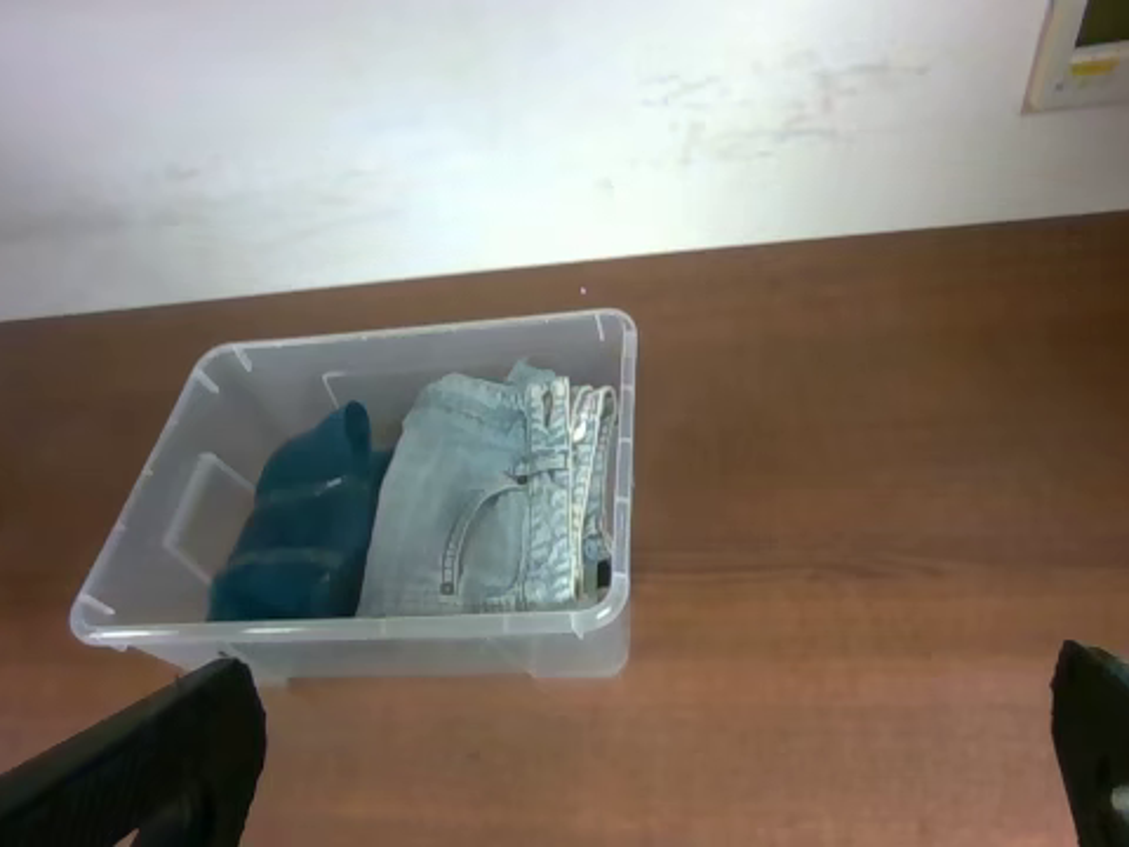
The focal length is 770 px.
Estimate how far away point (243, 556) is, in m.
0.62
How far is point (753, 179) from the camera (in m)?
0.81
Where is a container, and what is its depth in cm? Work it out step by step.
Position in the image: (262, 389)
Edge pixels: (351, 336), (356, 675)
Size in the image = √((356 − 351)² + (675 − 336)²) = 339 px
Physical size ≈ 28.4 cm
Distance from the camera = focal length × physical size ÷ size in the image = 770 × 28.4 ÷ 339 = 64.5 cm
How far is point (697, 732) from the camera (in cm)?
54.1
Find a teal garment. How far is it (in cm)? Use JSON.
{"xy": [292, 575], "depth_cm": 59.6}
